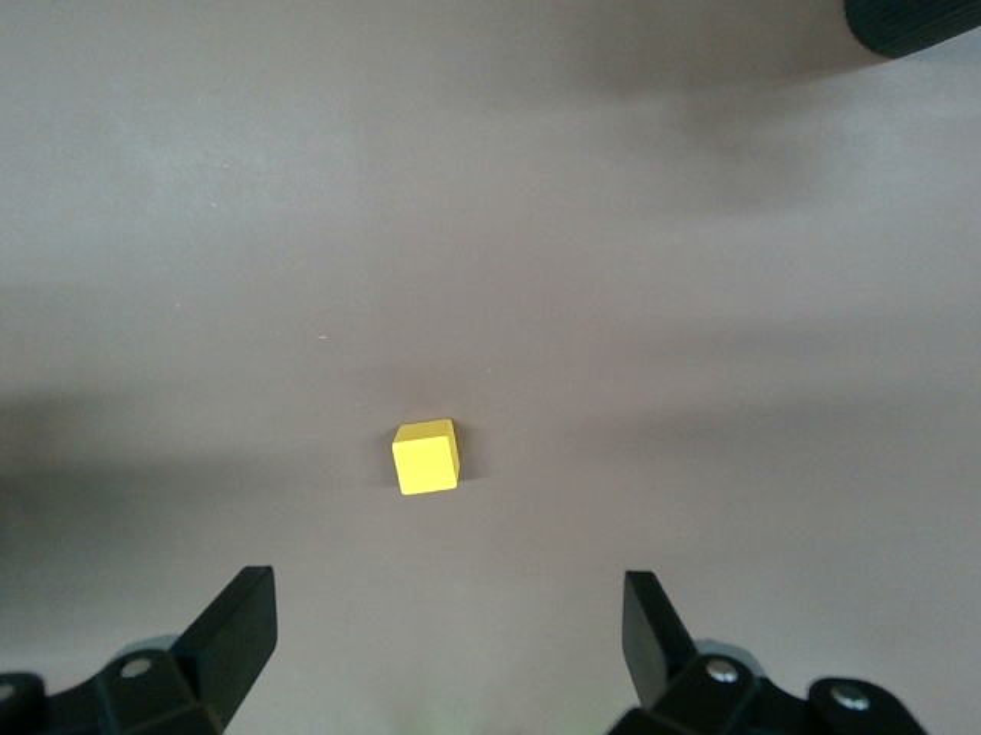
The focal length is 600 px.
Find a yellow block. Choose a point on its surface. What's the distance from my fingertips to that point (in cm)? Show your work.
Where the fingertips would meet: pixel (455, 585), depth ≈ 16.4 cm
Yellow block: pixel (423, 447), depth ≈ 49.8 cm
Forward = object depth − fingertip depth = 49.8 − 16.4 = 33.4 cm
Right of the fingertips ≈ -4.8 cm
Down from the fingertips ≈ 0.6 cm
Total distance = √(forward² + right² + down²) = √(33.4² + (-4.8)² + 0.6²) = 33.7 cm
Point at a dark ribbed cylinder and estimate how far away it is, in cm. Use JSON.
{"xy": [897, 29], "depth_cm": 42.6}
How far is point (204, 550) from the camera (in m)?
0.589
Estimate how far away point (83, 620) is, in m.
0.609
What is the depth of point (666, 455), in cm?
56.0
